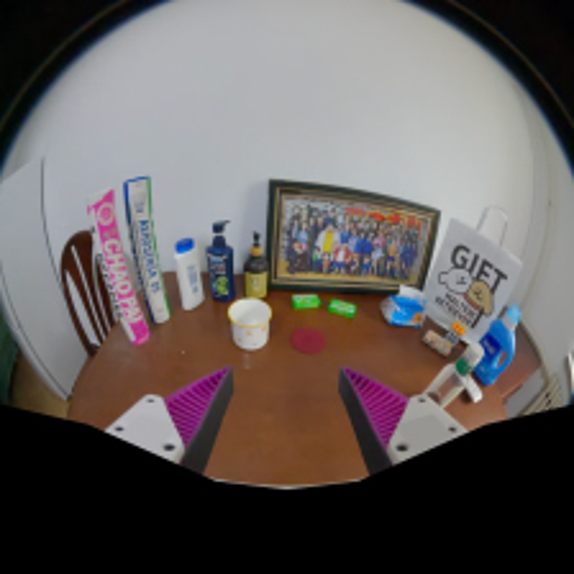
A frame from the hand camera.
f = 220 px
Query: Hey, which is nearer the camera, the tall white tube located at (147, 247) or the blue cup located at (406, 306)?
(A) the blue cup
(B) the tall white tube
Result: (B) the tall white tube
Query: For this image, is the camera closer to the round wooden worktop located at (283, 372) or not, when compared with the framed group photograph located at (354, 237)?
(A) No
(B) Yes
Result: (B) Yes
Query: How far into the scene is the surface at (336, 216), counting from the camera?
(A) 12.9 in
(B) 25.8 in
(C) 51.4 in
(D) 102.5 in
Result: (B) 25.8 in
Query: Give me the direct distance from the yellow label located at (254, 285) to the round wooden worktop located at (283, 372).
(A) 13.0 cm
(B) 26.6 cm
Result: (B) 26.6 cm
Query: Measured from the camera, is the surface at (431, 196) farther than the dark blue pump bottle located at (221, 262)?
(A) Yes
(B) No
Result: (A) Yes
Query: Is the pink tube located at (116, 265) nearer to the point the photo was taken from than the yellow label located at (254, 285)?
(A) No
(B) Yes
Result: (B) Yes
